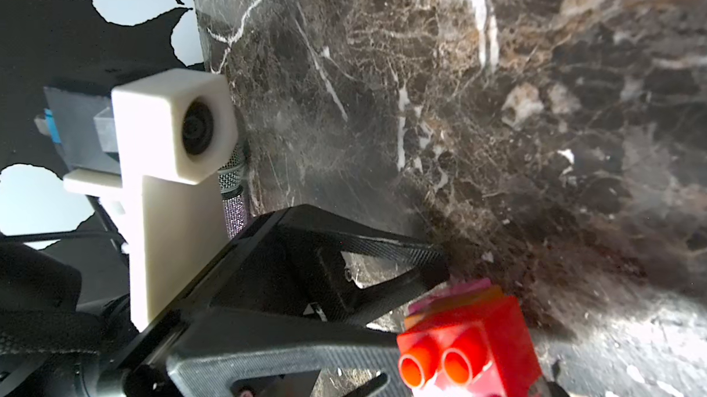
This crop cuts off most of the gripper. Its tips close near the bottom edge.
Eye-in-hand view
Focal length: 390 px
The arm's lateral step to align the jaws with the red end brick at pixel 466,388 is 0.015 meters right.
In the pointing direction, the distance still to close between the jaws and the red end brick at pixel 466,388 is 0.009 meters.
